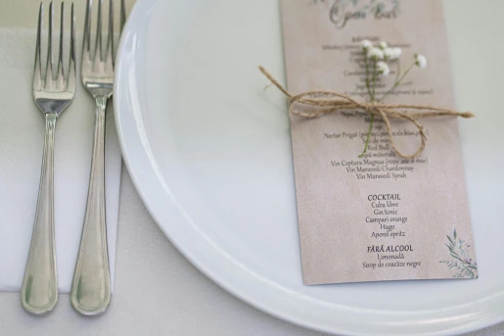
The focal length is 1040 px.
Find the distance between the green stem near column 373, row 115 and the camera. That's 63.7 cm.
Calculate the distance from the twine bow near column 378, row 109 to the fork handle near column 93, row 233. Looks like 18.2 cm.
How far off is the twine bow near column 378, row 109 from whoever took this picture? The twine bow near column 378, row 109 sits about 63.3 cm away.
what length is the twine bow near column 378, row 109 close to 13.3 cm
